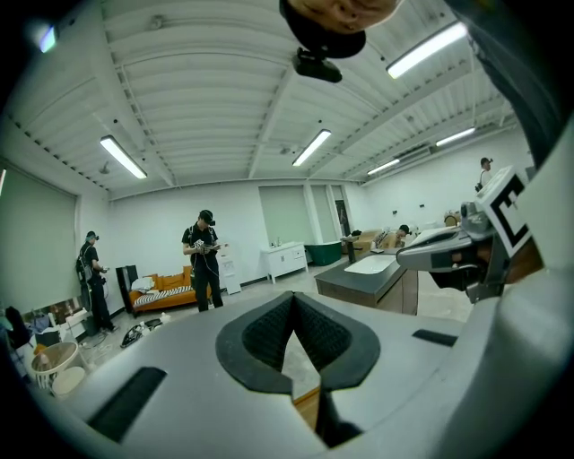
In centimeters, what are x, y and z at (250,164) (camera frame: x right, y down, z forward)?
(-90.4, -140.9, 279.9)

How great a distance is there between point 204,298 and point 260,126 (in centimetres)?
266.9

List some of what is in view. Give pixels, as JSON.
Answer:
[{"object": "orange sofa", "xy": [165, 291]}]

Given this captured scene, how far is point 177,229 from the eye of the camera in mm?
2527

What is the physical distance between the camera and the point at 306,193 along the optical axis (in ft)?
13.790

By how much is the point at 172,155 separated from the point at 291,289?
3.333 meters

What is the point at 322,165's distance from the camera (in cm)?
348.8

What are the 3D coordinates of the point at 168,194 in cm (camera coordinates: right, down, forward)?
(-287.2, -78.4, 248.0)

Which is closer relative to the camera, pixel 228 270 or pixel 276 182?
pixel 228 270

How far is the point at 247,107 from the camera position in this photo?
140.7cm

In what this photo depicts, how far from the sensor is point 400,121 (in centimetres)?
189.1

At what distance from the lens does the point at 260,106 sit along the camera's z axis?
144.7cm

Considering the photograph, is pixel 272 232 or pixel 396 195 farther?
pixel 396 195

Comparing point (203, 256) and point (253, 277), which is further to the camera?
point (253, 277)

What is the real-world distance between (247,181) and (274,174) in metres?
0.779

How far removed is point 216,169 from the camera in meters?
2.772

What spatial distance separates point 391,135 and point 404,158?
5.766 ft

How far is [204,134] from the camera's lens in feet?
5.435
